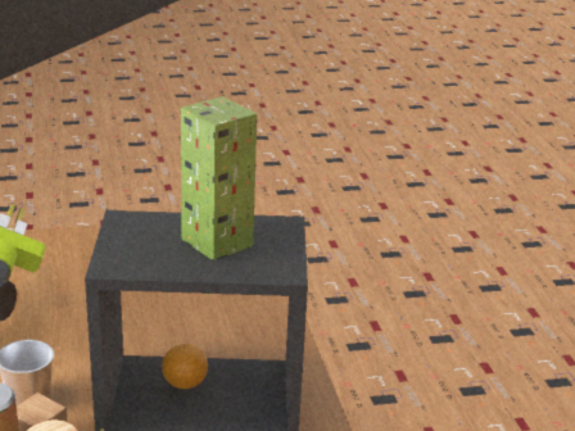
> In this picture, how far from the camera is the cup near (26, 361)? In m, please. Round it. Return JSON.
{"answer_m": 1.5}
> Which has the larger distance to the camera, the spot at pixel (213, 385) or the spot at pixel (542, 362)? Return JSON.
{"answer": "spot at pixel (542, 362)"}
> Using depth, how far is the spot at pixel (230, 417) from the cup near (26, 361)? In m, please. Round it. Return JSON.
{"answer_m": 0.3}
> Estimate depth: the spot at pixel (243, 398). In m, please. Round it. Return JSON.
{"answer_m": 1.5}
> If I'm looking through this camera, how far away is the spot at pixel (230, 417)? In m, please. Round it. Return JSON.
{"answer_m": 1.5}
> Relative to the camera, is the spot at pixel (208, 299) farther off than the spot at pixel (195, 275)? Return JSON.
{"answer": true}
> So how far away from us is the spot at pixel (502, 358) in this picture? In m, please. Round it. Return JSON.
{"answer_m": 2.8}
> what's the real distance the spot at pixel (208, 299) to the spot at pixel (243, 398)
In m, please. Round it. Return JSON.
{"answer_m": 0.3}
